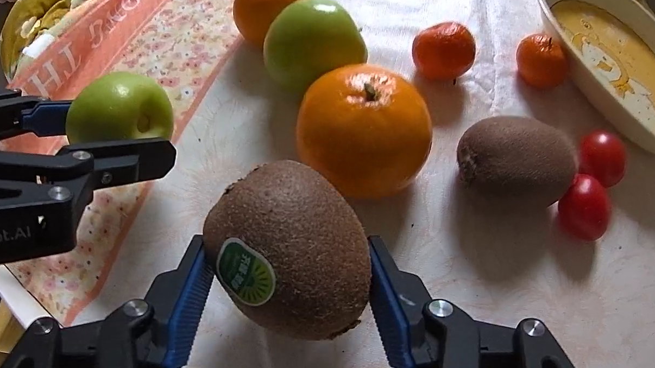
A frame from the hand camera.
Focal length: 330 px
required jaw opening for the green sticker at pixel <246, 271>:
2 centimeters
range to the fuzzy brown egg-shaped kiwi at pixel <290, 249>:
9 centimeters
